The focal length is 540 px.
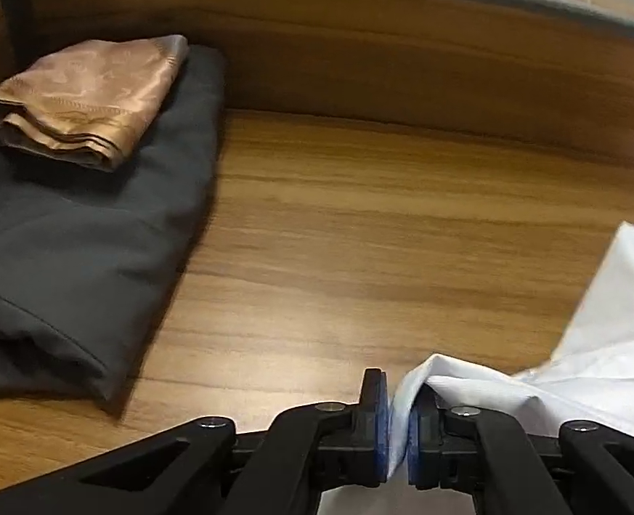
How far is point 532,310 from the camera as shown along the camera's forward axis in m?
0.358

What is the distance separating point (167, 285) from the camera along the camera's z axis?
0.332 metres

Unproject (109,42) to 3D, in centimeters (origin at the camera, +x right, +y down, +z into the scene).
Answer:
(-18.1, -17.6, 41.1)

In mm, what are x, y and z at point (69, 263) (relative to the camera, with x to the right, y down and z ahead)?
(-146, 4, 296)

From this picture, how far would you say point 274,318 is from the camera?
1.118 feet

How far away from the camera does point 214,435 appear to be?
0.090 metres

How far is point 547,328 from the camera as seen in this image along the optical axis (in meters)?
0.350

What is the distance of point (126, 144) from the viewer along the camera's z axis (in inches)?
13.34

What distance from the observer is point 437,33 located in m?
0.411

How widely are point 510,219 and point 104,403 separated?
1.064ft

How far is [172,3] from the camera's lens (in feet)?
1.349

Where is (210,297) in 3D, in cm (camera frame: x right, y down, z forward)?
(-6.9, 2.6, 34.7)

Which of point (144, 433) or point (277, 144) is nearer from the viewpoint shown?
point (144, 433)

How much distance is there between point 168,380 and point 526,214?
30.1 cm

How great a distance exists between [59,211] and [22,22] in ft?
0.773

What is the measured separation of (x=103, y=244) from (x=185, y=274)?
6.4cm

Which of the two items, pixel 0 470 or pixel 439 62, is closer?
pixel 0 470

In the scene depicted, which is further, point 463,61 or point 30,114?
point 463,61

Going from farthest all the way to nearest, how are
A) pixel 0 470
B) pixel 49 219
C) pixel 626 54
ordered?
pixel 626 54 → pixel 49 219 → pixel 0 470

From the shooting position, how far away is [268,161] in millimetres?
437

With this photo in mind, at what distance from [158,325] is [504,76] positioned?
342 mm

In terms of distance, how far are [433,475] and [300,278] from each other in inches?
10.66

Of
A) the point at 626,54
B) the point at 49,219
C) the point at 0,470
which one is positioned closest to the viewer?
the point at 0,470
